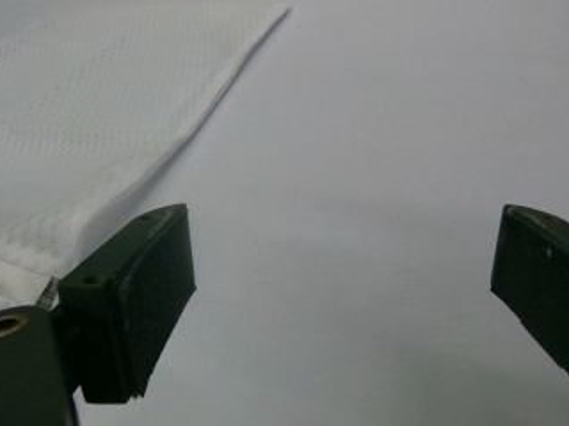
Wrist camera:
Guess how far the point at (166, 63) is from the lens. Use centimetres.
32 centimetres.
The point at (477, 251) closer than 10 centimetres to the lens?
No.
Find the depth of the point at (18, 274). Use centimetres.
21 centimetres.
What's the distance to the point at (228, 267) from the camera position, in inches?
7 inches.
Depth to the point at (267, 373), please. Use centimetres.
14 centimetres.
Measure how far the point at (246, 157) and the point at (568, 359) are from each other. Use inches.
7 inches.
